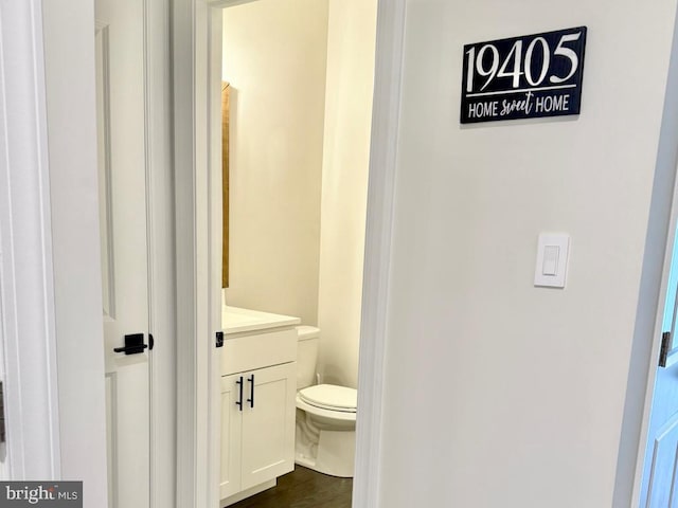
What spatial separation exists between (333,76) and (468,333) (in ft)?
7.23

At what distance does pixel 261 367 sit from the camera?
2148 millimetres

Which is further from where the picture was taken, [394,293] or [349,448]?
[349,448]

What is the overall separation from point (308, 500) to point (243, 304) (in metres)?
1.05

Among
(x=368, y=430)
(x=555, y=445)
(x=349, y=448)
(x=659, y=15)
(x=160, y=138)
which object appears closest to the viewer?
(x=659, y=15)

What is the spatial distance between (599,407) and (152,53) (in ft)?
5.43

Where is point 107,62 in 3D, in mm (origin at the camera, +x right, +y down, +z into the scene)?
(-714, -590, 1451)

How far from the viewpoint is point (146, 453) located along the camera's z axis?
1.67 metres

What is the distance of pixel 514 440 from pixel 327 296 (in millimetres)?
1942

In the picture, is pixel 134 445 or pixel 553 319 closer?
pixel 553 319

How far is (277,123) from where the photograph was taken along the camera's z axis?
2.69m

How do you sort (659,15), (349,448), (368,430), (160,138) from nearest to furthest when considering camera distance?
(659,15), (368,430), (160,138), (349,448)

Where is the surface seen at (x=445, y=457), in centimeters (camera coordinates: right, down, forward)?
(28, 54, 125)

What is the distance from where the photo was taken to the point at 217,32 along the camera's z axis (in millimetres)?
1665

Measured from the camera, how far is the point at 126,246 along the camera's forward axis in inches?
61.0

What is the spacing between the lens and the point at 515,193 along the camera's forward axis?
3.65 ft

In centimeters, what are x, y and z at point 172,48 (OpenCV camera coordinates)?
(-57, -71, 162)

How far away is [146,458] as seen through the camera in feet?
5.50

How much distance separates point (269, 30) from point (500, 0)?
5.78ft

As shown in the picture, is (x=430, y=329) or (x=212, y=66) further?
(x=212, y=66)

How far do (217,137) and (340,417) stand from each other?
4.97ft

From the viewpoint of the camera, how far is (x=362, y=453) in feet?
4.42

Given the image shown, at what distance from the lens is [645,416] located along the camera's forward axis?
1025 mm
